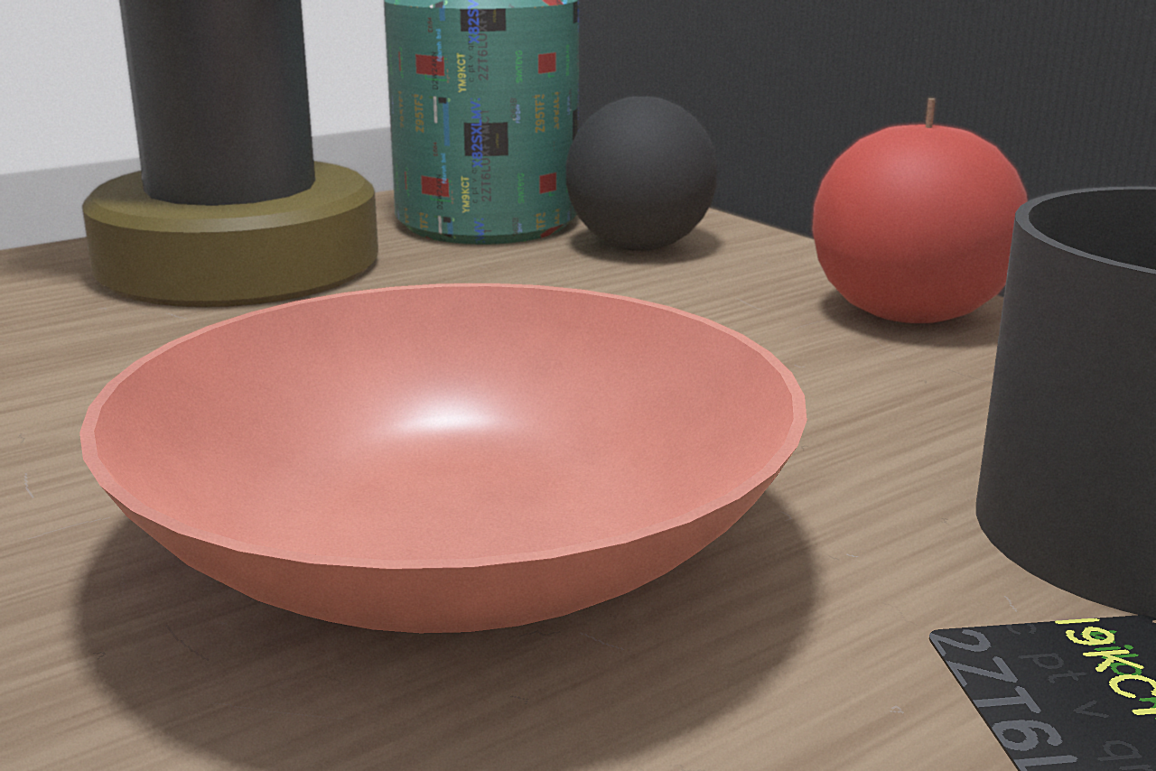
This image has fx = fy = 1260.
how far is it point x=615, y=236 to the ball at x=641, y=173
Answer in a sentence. The distance separating point x=615, y=236 and the ball at x=641, y=173 is roughly 3.3 cm.
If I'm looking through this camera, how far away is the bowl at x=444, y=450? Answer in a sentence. From where the picture was taken, the bowl at x=444, y=450 is about 35.8 cm away.
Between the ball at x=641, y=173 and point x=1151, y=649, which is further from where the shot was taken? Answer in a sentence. Of point x=1151, y=649 and the ball at x=641, y=173, the one sitting further away is the ball at x=641, y=173.
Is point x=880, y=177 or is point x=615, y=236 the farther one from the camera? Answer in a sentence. Given point x=880, y=177 and point x=615, y=236, the farther one from the lens is point x=615, y=236.
